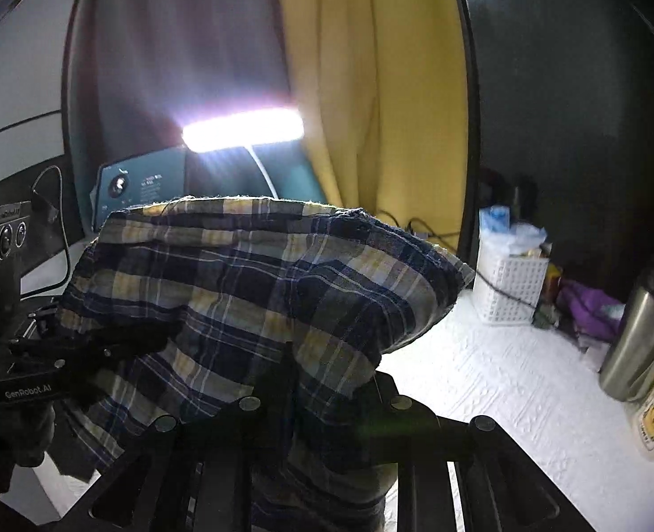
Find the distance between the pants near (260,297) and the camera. ~12.5 cm.
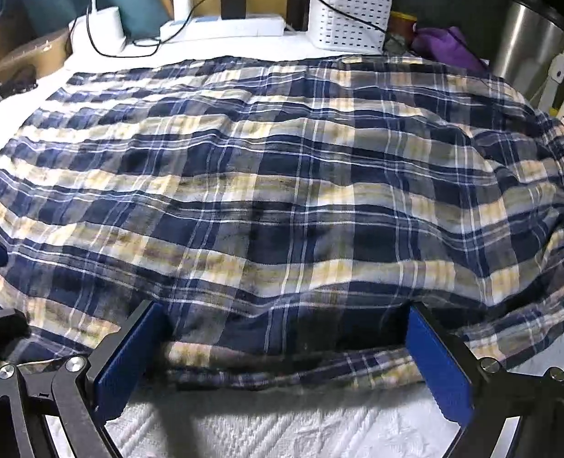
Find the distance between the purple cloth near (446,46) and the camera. ~27.0 cm.
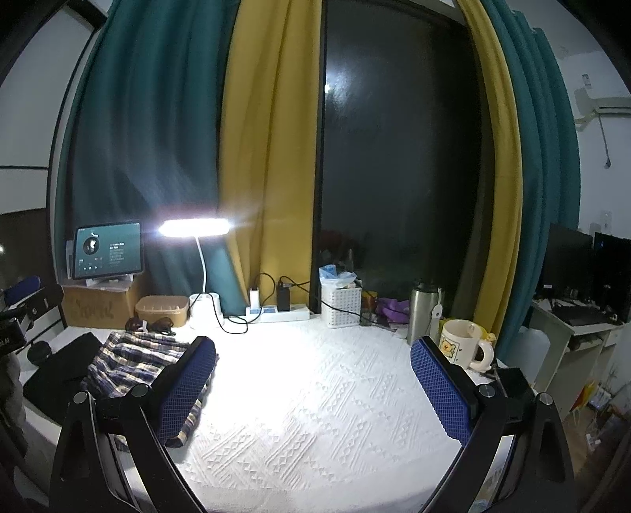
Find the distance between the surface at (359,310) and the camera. ~64.6 cm.
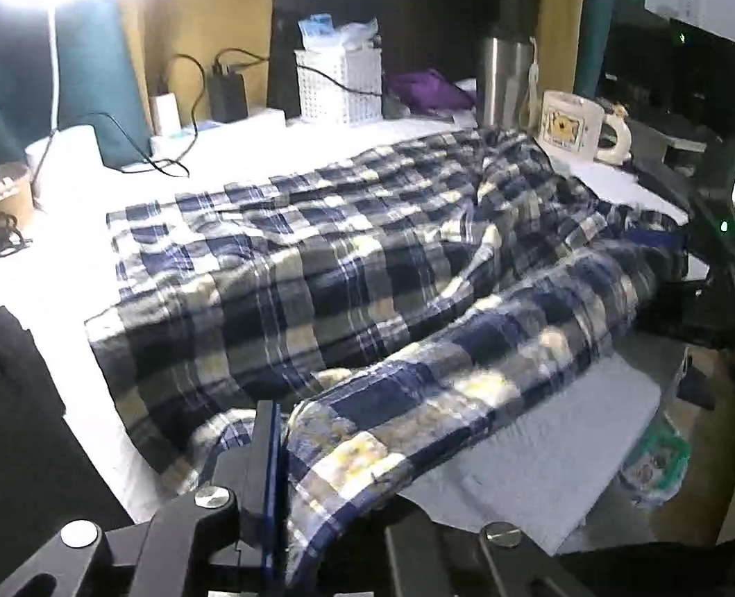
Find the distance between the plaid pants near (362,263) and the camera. ~23.0 cm.
